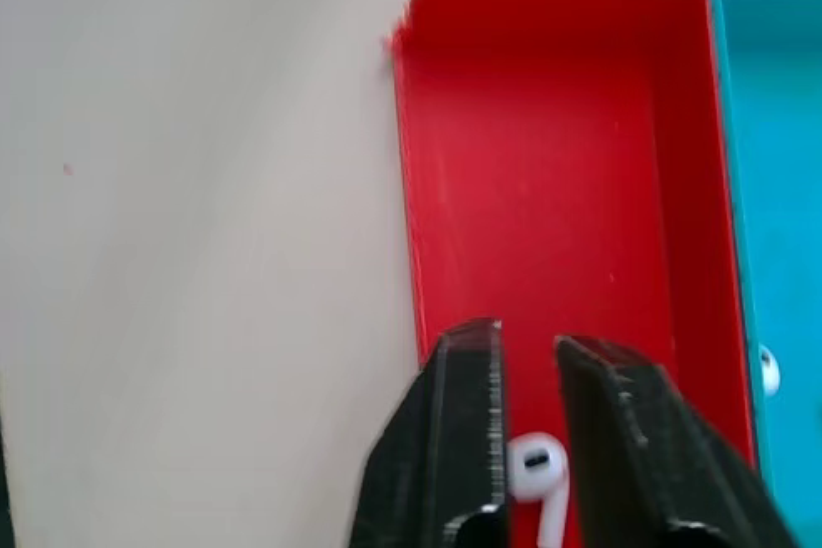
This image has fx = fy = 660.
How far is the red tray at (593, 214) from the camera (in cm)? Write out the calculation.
Real size ≈ 7.7 cm
Edge pixels: (410, 231), (729, 203)
Apparent size = sqrt((729 - 410)^2 + (231 - 203)^2) = 320 px
Depth = focal length * real size / apparent size = 660 * 7.7 / 320 = 15.9 cm
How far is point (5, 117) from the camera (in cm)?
15.3
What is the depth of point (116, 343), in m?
0.15
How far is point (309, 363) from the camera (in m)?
0.16
